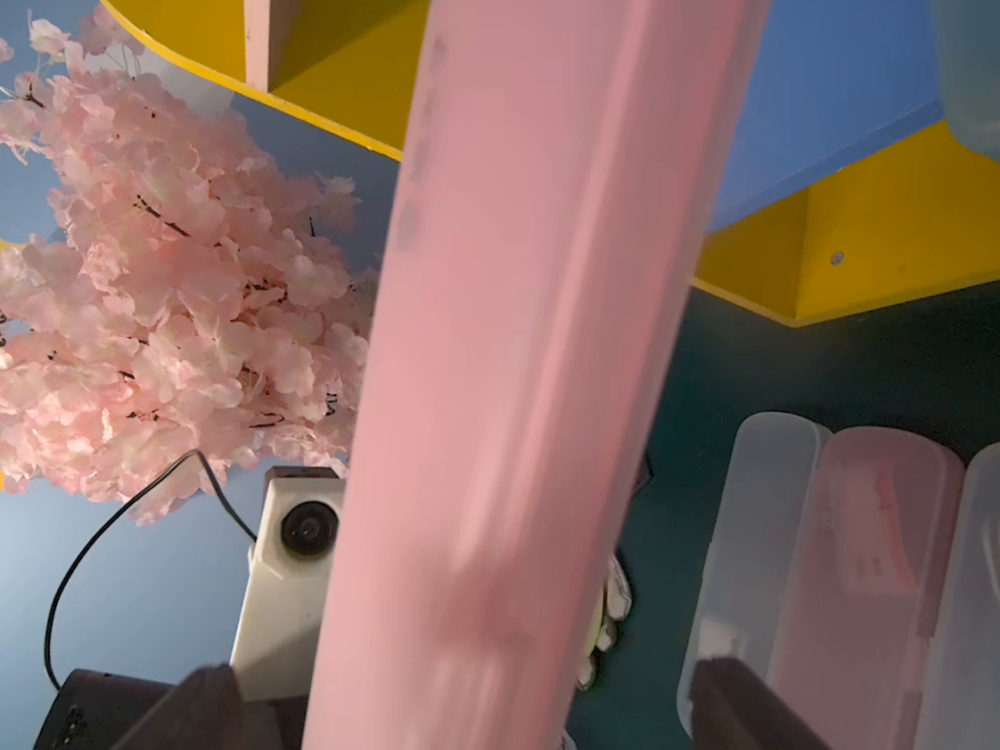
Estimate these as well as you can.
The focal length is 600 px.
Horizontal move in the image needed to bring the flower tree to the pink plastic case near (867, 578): right.
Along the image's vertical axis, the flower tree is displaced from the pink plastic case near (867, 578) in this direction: up.
